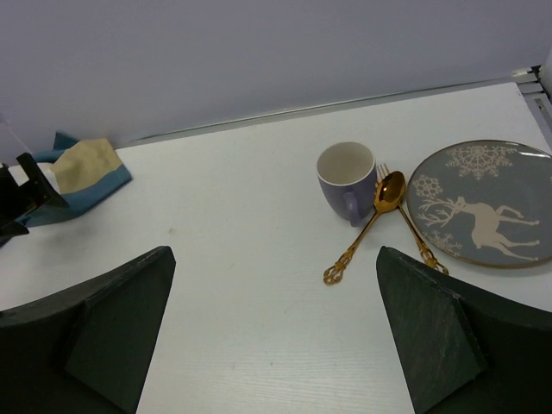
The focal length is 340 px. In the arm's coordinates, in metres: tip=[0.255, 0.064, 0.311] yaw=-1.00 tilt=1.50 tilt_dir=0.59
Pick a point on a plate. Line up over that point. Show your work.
Plate: at (479, 194)
Where the gripper would land: (355, 381)
Offset right in the picture ≈ 0.205 m
Offset up in the picture ≈ 0.226 m
Picture right, in the arm's axes = (cos(yaw), sin(yaw)) = (cos(-1.00), sin(-1.00)) = (0.540, -0.841)
Picture up, in the arm's axes = (-sin(yaw), cos(yaw)) = (0.841, 0.540)
Move = offset right × picture right + offset up × picture up = 0.205 × (0.540, -0.841) + 0.226 × (0.841, 0.540) = (0.301, -0.050) m
New position = tip + move = (0.255, 0.064) + (0.301, -0.050) = (0.556, 0.014) m
Distance to move = √(0.301² + (-0.050)²) = 0.305 m
Lined up already (within 0.02 m)? 0.305 ≥ 0.02, so no
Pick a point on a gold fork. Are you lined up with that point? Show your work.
Gold fork: at (426, 254)
Where the gripper would land: (355, 381)
Offset right in the picture ≈ 0.114 m
Offset up in the picture ≈ 0.149 m
Picture right, in the arm's axes = (cos(yaw), sin(yaw)) = (cos(-1.00), sin(-1.00)) = (0.540, -0.841)
Picture up, in the arm's axes = (-sin(yaw), cos(yaw)) = (0.841, 0.540)
Move = offset right × picture right + offset up × picture up = 0.114 × (0.540, -0.841) + 0.149 × (0.841, 0.540) = (0.187, -0.015) m
New position = tip + move = (0.255, 0.064) + (0.187, -0.015) = (0.442, 0.049) m
Distance to move = √(0.187² + (-0.015)²) = 0.188 m
Lined up (within 0.02 m)? 0.188 ≥ 0.02, so no
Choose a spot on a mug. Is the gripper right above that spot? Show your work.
Mug: at (355, 183)
Where the gripper would land: (355, 381)
Offset right in the picture ≈ 0.039 m
Offset up in the picture ≈ 0.209 m
Picture right, in the arm's axes = (cos(yaw), sin(yaw)) = (cos(-1.00), sin(-1.00)) = (0.540, -0.841)
Picture up, in the arm's axes = (-sin(yaw), cos(yaw)) = (0.841, 0.540)
Move = offset right × picture right + offset up × picture up = 0.039 × (0.540, -0.841) + 0.209 × (0.841, 0.540) = (0.197, 0.080) m
New position = tip + move = (0.255, 0.064) + (0.197, 0.080) = (0.452, 0.144) m
Distance to move = √(0.197² + 0.080²) = 0.213 m
Lined up (within 0.02 m)? 0.213 ≥ 0.02, so no
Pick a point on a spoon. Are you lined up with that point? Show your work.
Spoon: at (390, 191)
Where the gripper would land: (355, 381)
Offset right in the picture ≈ 0.086 m
Offset up in the picture ≈ 0.245 m
Picture right, in the arm's axes = (cos(yaw), sin(yaw)) = (cos(-1.00), sin(-1.00)) = (0.540, -0.841)
Picture up, in the arm's axes = (-sin(yaw), cos(yaw)) = (0.841, 0.540)
Move = offset right × picture right + offset up × picture up = 0.086 × (0.540, -0.841) + 0.245 × (0.841, 0.540) = (0.252, 0.060) m
New position = tip + move = (0.255, 0.064) + (0.252, 0.060) = (0.507, 0.124) m
Distance to move = √(0.252² + 0.060²) = 0.259 m
Lined up (within 0.02 m)? 0.259 ≥ 0.02, so no
